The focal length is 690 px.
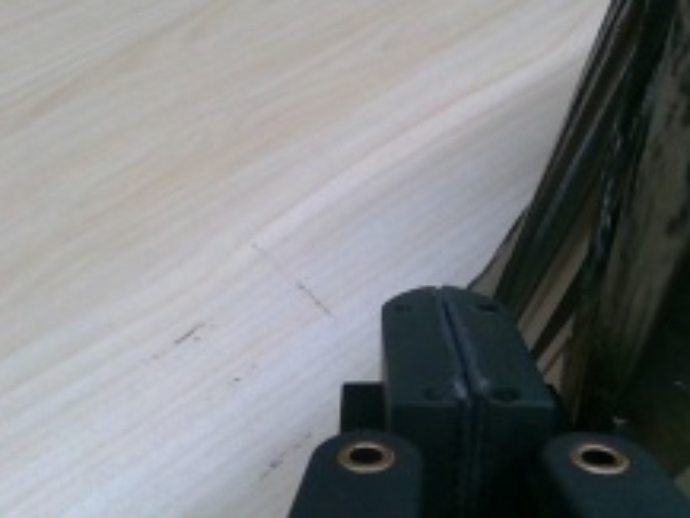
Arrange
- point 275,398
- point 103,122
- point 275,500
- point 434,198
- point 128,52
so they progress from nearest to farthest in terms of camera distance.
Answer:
point 275,500 < point 275,398 < point 434,198 < point 103,122 < point 128,52

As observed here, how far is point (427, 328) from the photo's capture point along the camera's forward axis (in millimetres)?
103

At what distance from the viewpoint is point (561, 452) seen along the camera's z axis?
0.071m

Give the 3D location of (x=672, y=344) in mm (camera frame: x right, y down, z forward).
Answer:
(45, 12, 91)

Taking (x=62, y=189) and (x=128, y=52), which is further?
(x=128, y=52)

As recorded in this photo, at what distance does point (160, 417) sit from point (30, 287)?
78 millimetres

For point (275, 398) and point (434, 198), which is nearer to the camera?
point (275, 398)

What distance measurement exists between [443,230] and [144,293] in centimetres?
11.9

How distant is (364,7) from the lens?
14.67 inches

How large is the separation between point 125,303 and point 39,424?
0.170 ft

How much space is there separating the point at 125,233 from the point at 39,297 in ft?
0.132

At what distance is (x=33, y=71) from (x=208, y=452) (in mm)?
218

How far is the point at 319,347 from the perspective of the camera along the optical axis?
246 mm

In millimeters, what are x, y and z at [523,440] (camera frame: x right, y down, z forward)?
(21, 21, 79)

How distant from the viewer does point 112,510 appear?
212 mm

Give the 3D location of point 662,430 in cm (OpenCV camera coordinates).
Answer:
(4.6, 2.5, 9.7)

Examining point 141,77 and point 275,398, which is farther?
point 141,77

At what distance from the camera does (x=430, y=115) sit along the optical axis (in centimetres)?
32.1

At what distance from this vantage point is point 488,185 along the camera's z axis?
0.294m

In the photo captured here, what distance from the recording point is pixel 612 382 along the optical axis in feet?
0.347

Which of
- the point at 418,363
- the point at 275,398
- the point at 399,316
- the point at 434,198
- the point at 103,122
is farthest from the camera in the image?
the point at 103,122

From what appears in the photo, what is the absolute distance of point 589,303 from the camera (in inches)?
4.62

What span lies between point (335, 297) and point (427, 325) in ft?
0.508
